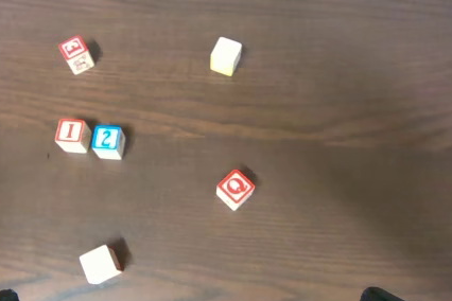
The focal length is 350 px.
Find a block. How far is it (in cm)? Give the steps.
Location: (99, 261)
Edges: (84, 272), (116, 257)
Size in pixels = √((116 − 84)² + (272 − 257)²) = 35 px
True size ≈ 3.6 cm
Distance from the camera = focal length × true size ÷ size in pixels = 350 × 3.6 ÷ 35 = 36.0 cm
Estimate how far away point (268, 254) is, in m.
0.380
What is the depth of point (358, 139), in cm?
41.2
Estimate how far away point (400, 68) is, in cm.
43.7
